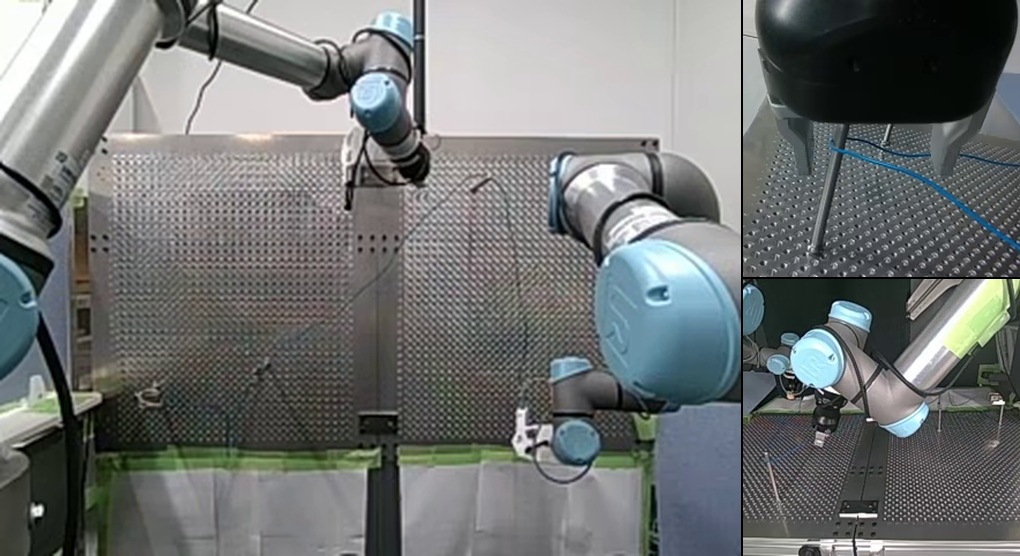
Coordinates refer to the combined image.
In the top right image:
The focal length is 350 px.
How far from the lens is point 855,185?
0.513m

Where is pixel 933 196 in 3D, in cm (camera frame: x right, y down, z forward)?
(7.8, 8.9, 54.2)

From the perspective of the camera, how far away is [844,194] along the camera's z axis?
18.99 inches

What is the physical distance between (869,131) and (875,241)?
33.5cm

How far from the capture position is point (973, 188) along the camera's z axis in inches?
23.64

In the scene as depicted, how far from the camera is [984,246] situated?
46.0cm

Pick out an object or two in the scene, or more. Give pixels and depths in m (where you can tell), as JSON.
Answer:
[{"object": "upright post", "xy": [828, 195], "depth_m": 0.337}, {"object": "cable", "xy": [968, 209]}]

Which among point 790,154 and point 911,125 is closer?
point 790,154

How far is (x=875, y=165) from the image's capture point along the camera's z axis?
1.921 feet

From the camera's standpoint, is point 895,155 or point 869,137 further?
point 869,137

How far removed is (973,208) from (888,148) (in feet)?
0.642

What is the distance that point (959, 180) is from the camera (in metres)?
0.615

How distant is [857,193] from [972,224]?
0.538 ft

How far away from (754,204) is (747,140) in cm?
17.2

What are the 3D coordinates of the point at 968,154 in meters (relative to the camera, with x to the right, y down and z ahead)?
(0.176, 0.032, 0.736)

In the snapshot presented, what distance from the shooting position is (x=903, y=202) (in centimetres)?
50.7

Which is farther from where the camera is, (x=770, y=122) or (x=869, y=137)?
(x=869, y=137)

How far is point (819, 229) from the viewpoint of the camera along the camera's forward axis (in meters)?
0.355
